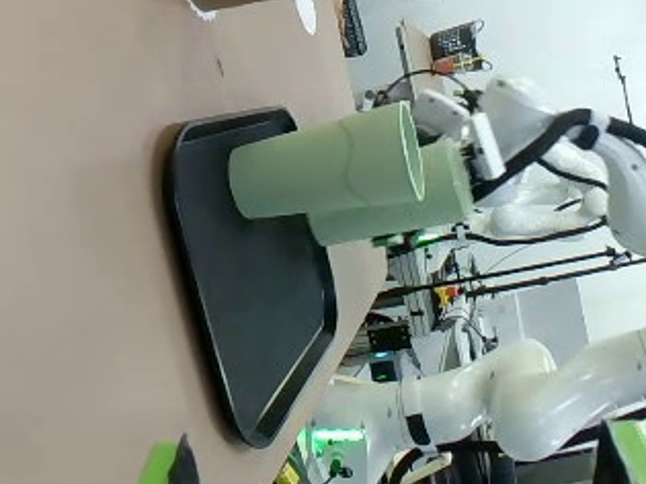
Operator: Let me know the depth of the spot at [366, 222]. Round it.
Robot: 0.76 meters
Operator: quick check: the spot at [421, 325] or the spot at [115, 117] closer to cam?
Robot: the spot at [115, 117]
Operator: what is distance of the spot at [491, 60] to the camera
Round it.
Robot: 3.52 meters
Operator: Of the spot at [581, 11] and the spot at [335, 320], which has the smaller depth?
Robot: the spot at [335, 320]
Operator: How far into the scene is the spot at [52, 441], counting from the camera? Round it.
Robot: 0.36 meters
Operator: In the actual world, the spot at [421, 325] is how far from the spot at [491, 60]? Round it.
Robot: 1.45 meters
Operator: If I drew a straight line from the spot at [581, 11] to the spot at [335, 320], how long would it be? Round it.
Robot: 3.11 meters
